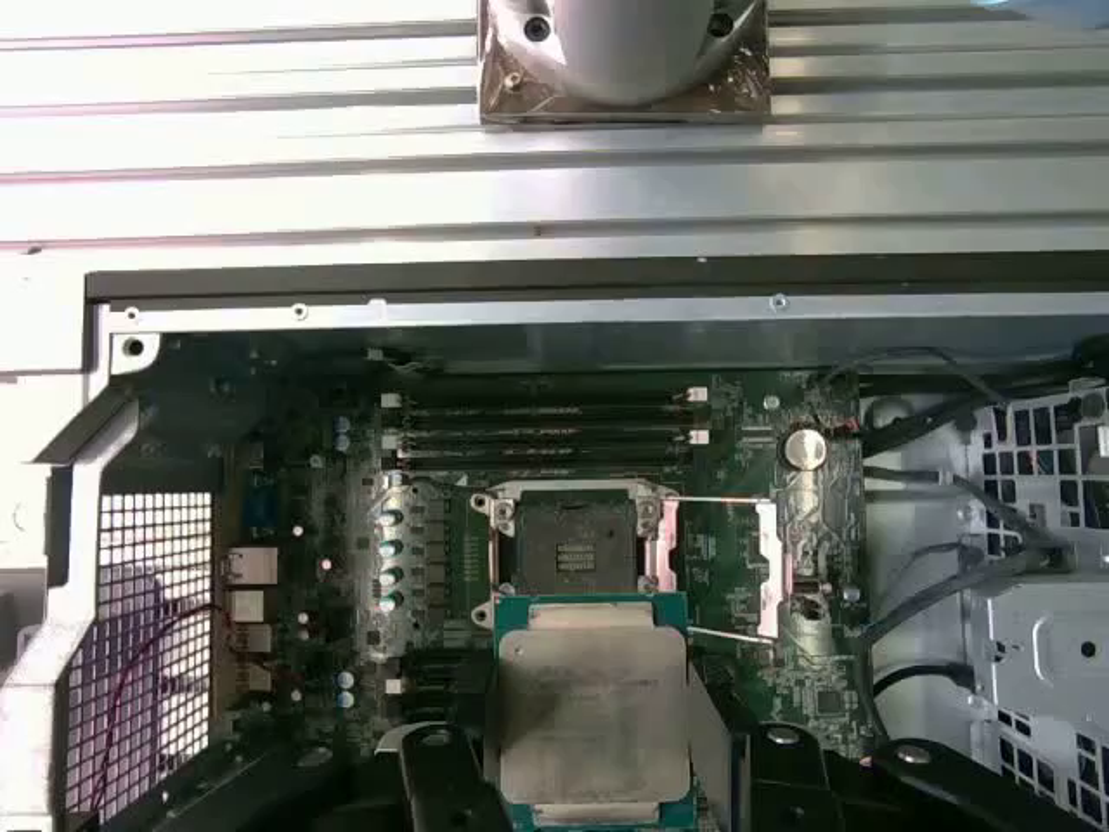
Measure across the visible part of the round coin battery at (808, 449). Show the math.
Physical size ≈ 2.2 cm
Endpoints: (784, 449), (827, 449)
Size in pixels = 827 - 784 = 43 px
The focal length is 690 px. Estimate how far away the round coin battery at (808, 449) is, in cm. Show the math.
Distance from the camera = focal length × physical size / size in pixels = 690 × 2.2 / 43 = 35.3 cm
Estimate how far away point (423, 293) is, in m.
0.198
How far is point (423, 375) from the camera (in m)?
0.346
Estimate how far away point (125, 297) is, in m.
0.201
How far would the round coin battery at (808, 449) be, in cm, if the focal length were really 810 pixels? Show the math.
Distance from the camera = focal length × physical size / size in pixels = 810 × 2.2 / 43 = 41.4 cm
